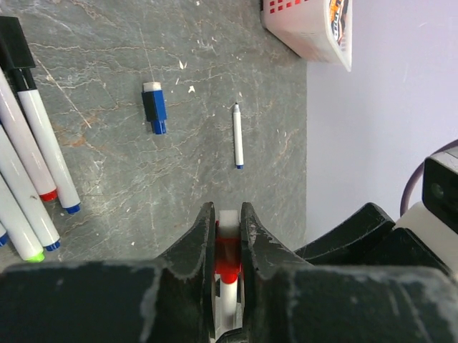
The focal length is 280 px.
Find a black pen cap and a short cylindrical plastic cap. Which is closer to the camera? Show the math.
Black pen cap: pixel (15, 51), depth ≈ 13.2 cm
Short cylindrical plastic cap: pixel (72, 210), depth ≈ 16.2 cm
Depths: 13.2 < 16.2
Answer: black pen cap
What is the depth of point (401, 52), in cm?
64.1
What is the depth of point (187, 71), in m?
0.269
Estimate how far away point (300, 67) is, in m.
0.647
